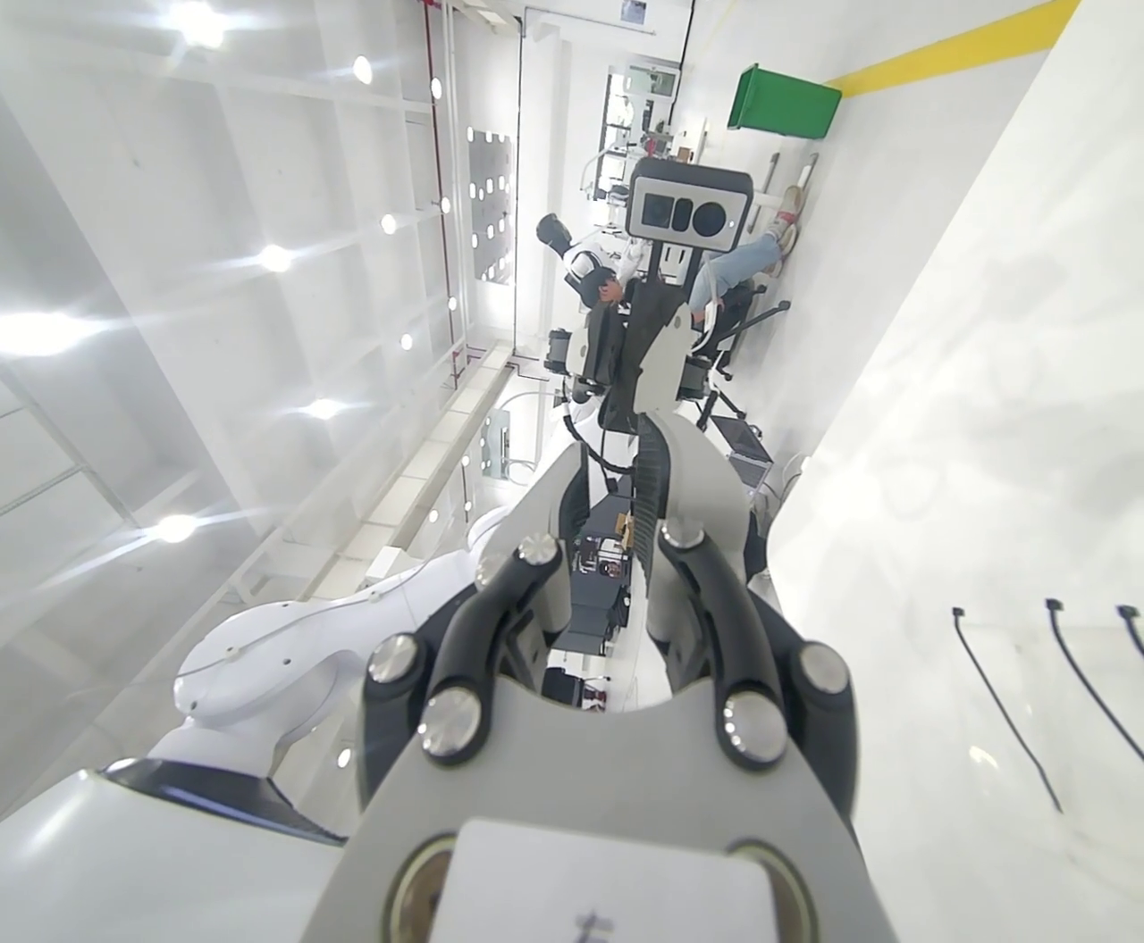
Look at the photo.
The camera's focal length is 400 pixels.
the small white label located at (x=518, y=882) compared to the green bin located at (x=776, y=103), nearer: small white label
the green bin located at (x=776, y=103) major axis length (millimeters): 485
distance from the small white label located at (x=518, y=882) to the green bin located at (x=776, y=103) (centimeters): 267.4
